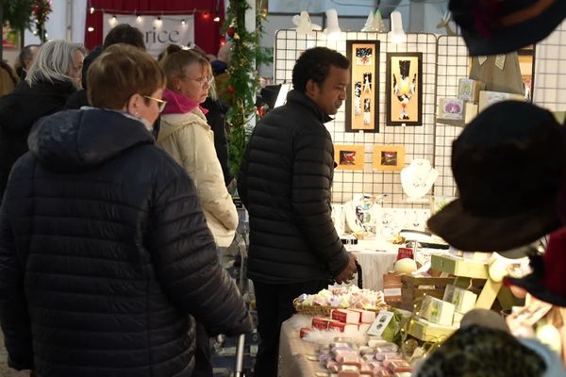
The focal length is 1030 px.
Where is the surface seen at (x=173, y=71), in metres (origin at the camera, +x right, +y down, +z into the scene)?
(-0.44, -0.47, 4.07)

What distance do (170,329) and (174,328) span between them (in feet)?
0.07

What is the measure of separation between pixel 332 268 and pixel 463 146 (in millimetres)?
3205

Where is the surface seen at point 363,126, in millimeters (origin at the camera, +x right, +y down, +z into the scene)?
(470, -360, 5992)

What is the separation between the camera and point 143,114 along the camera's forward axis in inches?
110

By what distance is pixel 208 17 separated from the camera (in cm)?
1777

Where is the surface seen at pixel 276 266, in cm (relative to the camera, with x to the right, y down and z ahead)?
(-3, 32, 429)

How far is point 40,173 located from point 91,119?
23cm

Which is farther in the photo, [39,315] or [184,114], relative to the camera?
[184,114]

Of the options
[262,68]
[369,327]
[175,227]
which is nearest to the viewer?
[175,227]

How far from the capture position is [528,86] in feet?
17.2

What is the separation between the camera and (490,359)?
1099 mm

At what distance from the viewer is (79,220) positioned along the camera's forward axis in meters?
2.66

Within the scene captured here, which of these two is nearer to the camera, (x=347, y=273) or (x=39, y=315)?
(x=39, y=315)

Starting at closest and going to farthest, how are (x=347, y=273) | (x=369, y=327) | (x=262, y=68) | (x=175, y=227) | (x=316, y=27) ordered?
(x=175, y=227), (x=369, y=327), (x=347, y=273), (x=316, y=27), (x=262, y=68)

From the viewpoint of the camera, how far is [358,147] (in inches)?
233

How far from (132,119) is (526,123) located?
67.7 inches

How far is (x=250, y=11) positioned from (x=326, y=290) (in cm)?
349

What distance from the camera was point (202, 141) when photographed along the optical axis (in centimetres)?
387

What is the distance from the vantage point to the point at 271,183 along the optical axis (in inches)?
168

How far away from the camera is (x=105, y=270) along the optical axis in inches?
105

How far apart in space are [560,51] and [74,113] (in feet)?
7.07
